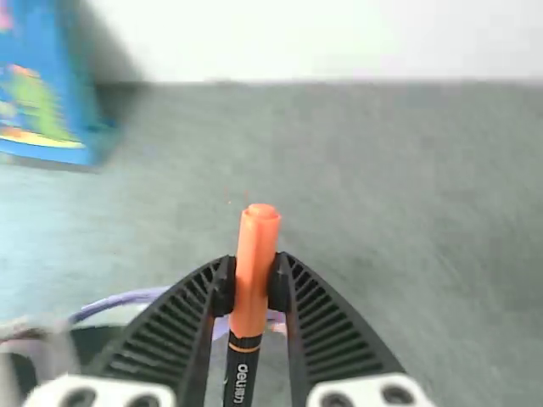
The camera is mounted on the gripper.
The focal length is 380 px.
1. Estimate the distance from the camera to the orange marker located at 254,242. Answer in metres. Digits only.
0.118
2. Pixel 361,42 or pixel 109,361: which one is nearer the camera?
pixel 109,361
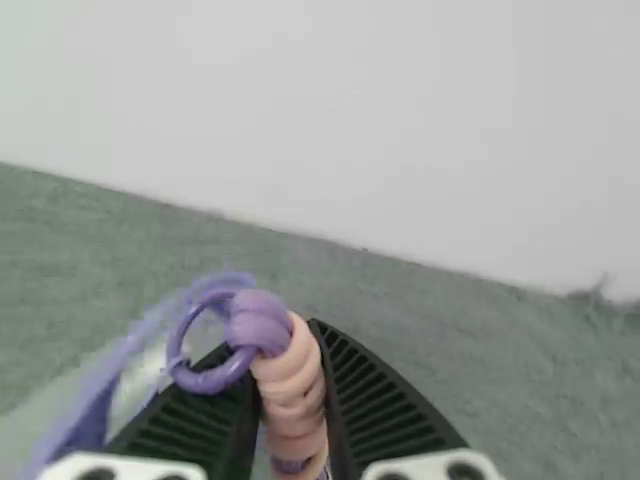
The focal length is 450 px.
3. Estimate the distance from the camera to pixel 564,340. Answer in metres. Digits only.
0.439
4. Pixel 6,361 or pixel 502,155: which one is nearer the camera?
pixel 6,361
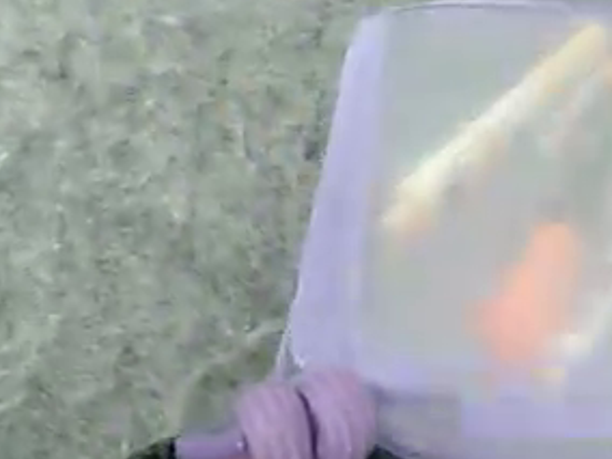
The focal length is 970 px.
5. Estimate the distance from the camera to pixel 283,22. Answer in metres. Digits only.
0.324
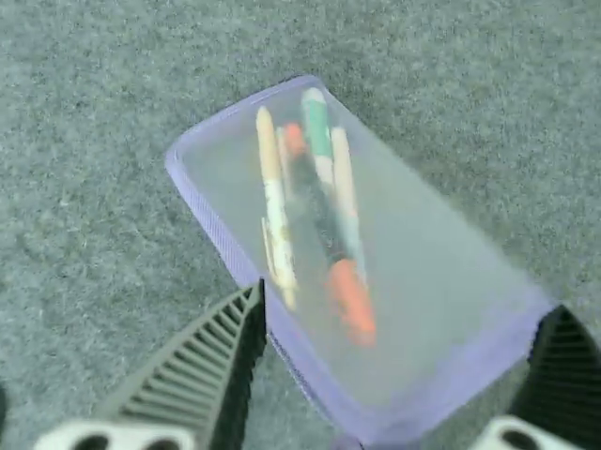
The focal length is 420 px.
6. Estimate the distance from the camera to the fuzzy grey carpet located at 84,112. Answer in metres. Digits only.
0.270
